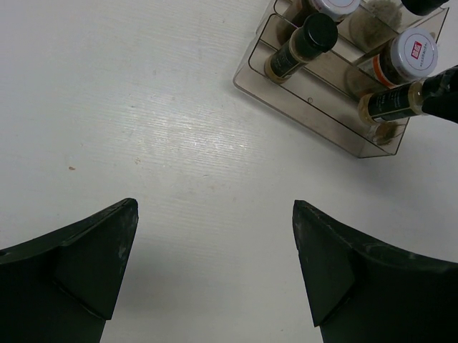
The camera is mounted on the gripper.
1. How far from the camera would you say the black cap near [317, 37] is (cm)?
28.8 centimetres
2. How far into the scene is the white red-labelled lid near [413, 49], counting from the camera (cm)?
33.4 centimetres
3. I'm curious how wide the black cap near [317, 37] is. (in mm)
38 millimetres
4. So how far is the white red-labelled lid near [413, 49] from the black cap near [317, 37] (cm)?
14.1 centimetres
